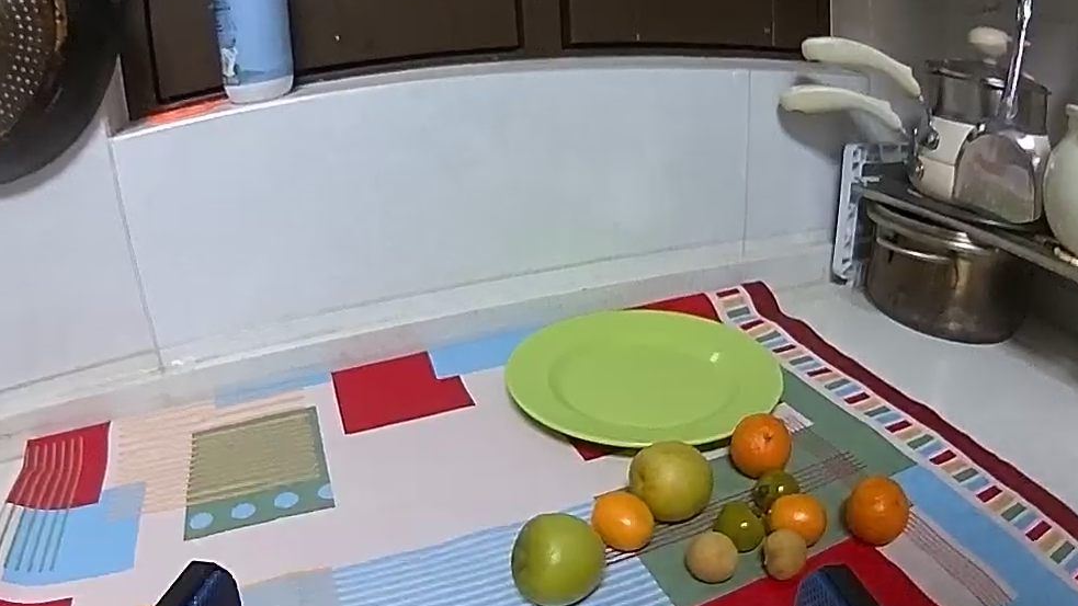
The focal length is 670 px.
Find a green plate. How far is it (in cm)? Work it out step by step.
Pixel: (625, 376)
Opposite edges: (506, 379), (782, 379)
Apparent span = 782 - 506 = 276 px
True span ≈ 22.1 cm
Depth = focal length * true span / apparent span = 670 * 22.1 / 276 = 53.6 cm
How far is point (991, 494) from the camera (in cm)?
38.2
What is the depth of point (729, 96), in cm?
60.8
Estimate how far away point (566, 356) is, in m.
0.58
